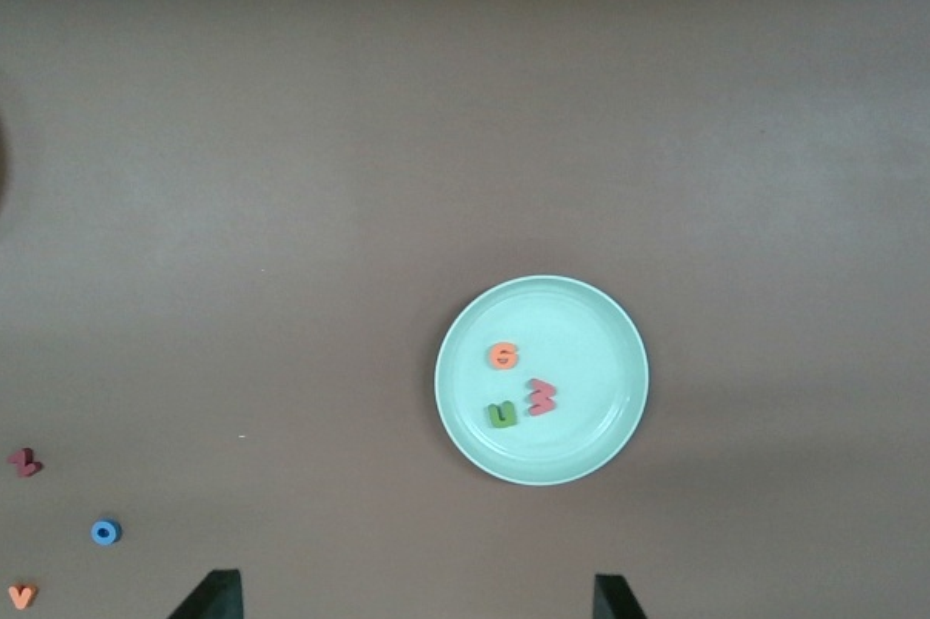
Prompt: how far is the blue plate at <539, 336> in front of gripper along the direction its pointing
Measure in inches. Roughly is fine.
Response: 16

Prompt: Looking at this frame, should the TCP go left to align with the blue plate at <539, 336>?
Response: no

